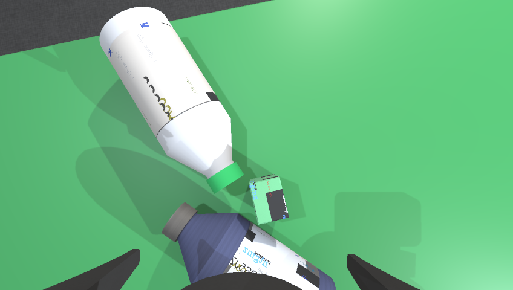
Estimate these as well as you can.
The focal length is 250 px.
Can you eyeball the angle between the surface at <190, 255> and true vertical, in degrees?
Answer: 50
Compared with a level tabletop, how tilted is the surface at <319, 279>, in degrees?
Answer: 66
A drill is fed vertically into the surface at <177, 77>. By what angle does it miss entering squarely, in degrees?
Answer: 25
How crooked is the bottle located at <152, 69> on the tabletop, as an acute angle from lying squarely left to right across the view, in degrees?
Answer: 58
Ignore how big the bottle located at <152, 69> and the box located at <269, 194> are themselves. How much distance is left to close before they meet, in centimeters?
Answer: 0.7
